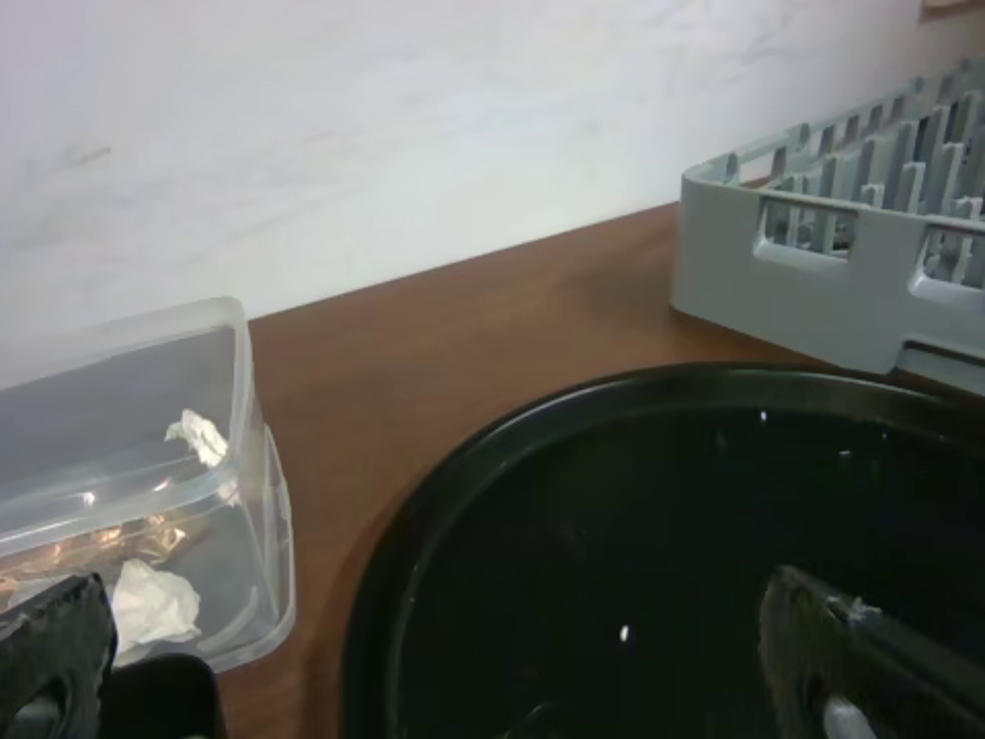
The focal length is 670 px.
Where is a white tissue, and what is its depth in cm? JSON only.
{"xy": [154, 596], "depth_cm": 28.8}
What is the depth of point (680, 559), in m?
0.31
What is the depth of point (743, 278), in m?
0.47
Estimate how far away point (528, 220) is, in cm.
67.8
